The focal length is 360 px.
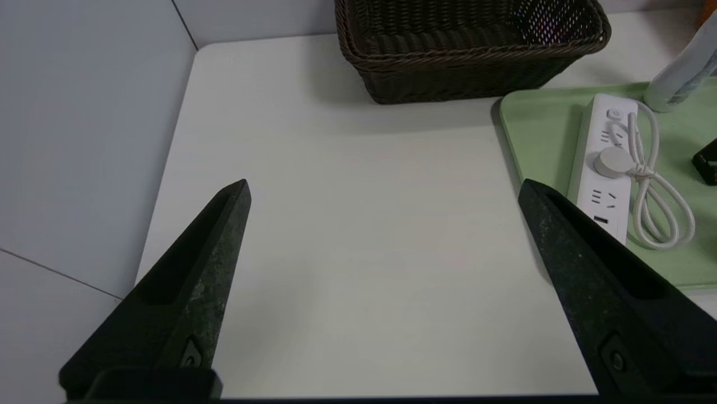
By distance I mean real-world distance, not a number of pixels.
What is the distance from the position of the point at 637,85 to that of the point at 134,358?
0.572 meters

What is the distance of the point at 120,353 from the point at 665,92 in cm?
55.7

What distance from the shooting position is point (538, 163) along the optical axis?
41.2 centimetres

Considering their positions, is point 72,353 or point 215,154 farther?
point 215,154

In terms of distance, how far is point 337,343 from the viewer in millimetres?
336

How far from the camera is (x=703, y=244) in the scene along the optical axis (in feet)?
1.160

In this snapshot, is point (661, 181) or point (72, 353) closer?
point (72, 353)

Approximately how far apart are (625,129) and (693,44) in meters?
0.111

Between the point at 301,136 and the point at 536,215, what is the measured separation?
0.374 metres

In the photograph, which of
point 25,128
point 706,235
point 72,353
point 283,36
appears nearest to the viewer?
point 25,128

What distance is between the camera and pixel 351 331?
0.340 meters

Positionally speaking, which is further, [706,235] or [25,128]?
[706,235]

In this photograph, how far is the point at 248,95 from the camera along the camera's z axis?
1.628 ft

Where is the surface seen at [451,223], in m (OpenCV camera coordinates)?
(0.103, 0.026, 0.387)

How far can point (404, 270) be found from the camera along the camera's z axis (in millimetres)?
365

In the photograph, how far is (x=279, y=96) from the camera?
49.1 cm

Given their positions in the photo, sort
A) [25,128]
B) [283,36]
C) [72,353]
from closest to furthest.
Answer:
[25,128], [72,353], [283,36]

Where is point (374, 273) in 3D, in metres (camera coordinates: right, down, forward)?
(0.020, 0.075, 0.366)

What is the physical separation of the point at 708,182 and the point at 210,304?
0.510 metres

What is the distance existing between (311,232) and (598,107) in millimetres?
354

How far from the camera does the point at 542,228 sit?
111mm

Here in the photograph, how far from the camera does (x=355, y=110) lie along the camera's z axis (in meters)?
0.471

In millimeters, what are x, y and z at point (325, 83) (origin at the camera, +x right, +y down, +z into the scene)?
(-41, -158, 497)
